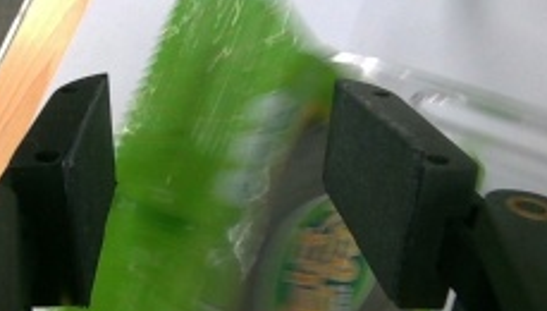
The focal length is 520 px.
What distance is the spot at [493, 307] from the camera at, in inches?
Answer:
3
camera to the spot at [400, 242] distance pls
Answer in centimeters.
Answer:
9
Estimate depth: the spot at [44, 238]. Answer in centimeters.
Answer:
8
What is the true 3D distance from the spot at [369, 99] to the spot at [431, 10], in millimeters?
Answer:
168
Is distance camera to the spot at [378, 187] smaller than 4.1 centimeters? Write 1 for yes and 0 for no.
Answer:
0
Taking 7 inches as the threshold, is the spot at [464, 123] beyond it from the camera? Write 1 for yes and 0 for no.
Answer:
1
